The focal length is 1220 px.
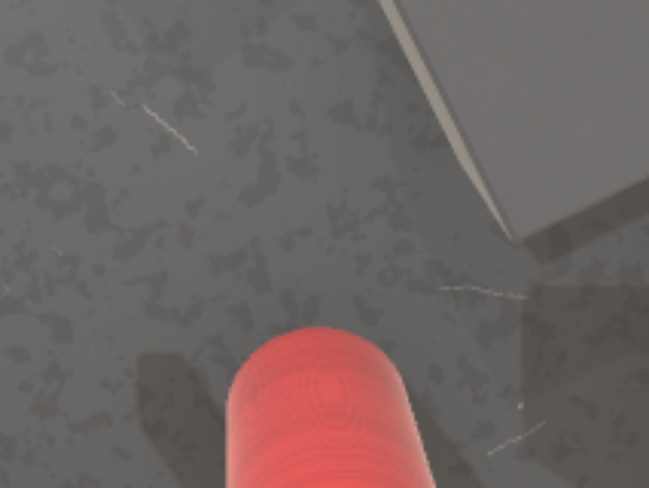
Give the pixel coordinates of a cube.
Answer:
[574,22]

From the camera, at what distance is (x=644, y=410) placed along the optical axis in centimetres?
27.6

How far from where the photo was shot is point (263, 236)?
0.837 feet

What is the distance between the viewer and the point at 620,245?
0.859ft

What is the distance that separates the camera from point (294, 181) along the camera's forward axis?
251 millimetres

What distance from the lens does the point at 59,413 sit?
26.5 cm

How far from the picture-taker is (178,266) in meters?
0.26

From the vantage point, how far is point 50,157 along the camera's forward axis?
0.25 m
